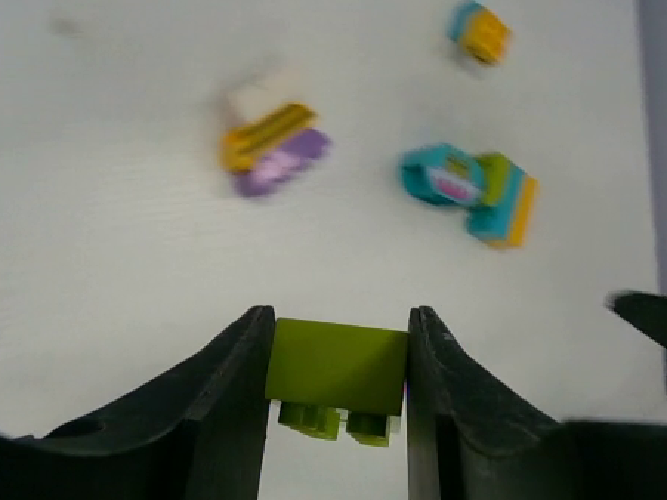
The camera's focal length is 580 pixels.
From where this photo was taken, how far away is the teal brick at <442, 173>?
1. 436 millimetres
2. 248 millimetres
1
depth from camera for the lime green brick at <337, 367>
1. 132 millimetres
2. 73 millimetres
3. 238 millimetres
1
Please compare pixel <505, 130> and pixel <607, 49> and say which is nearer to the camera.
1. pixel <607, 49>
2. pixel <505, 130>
2
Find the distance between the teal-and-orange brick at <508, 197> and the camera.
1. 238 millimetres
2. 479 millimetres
2
